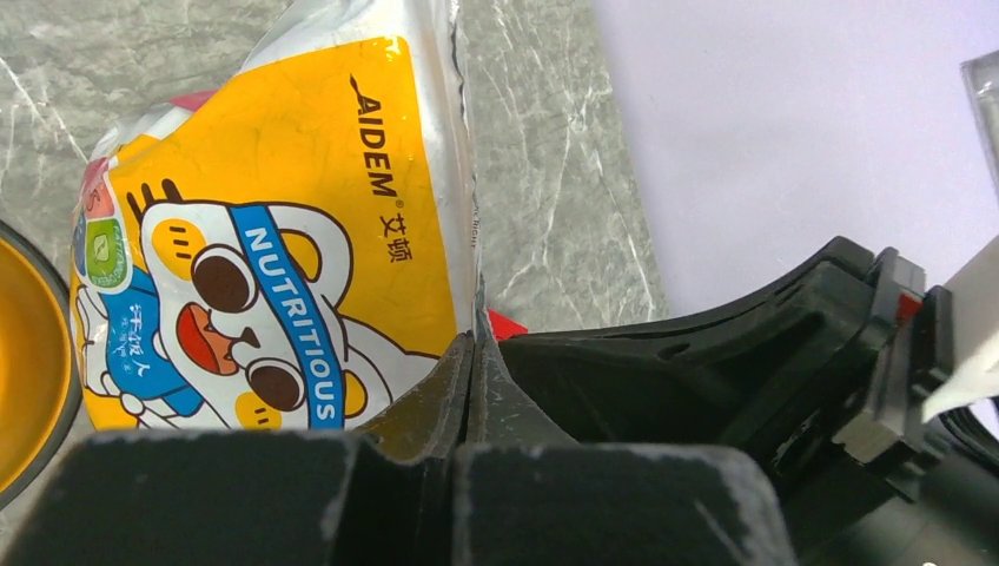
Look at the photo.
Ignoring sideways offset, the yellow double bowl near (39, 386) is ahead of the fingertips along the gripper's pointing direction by 5.5 centimetres.
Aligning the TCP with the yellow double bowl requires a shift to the left.
